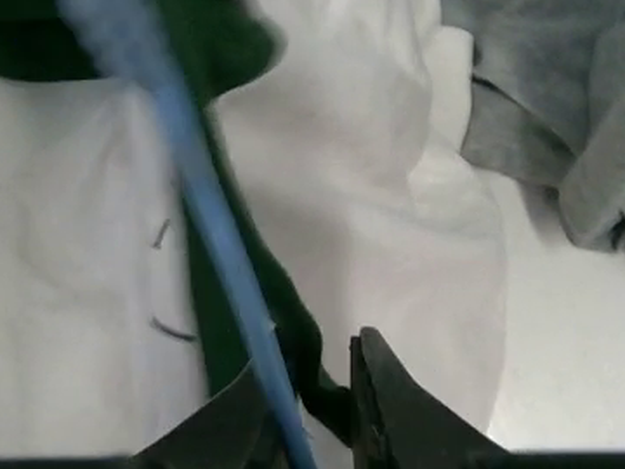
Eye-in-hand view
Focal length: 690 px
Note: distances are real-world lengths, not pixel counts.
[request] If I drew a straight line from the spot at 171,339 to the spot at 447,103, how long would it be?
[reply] 164 millimeters.
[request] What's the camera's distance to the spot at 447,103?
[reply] 317 millimeters.
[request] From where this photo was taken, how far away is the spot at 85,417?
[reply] 276 millimeters.
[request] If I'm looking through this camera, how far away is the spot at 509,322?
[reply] 304 millimeters.
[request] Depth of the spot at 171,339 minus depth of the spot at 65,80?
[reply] -87 millimeters.
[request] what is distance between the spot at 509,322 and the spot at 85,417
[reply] 185 millimeters.
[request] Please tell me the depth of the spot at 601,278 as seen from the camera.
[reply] 307 millimeters.
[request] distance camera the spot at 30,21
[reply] 328 millimeters.
